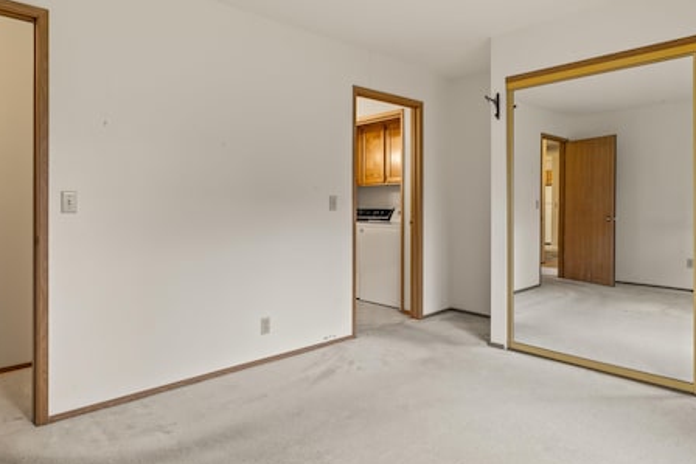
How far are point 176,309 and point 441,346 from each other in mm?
1983

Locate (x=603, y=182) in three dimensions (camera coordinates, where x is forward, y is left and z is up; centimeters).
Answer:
(337, -194, 38)

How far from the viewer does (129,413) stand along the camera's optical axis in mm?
2670

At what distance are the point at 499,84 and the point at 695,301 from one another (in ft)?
6.56

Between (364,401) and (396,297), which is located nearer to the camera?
(364,401)

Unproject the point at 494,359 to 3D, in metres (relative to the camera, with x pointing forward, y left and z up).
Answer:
(3.40, -1.08, -0.92)

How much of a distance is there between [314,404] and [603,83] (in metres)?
2.84

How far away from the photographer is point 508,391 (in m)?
2.82

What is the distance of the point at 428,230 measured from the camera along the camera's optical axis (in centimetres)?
454

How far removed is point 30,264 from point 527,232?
3706mm

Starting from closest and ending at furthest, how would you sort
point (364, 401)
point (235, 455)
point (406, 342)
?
1. point (235, 455)
2. point (364, 401)
3. point (406, 342)

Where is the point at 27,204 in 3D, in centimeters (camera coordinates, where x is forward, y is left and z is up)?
(345, 227, 21)

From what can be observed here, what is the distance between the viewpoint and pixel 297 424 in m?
2.50

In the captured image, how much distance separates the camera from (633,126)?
306cm

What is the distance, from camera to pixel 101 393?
2740mm

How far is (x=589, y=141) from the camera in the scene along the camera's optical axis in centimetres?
336

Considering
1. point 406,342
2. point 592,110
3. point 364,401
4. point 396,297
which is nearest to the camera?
point 364,401

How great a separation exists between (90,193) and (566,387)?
301 cm

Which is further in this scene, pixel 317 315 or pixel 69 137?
pixel 317 315

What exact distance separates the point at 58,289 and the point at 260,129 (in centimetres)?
154

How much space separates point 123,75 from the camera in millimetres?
2683

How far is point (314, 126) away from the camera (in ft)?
11.8

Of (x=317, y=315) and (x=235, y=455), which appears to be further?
(x=317, y=315)
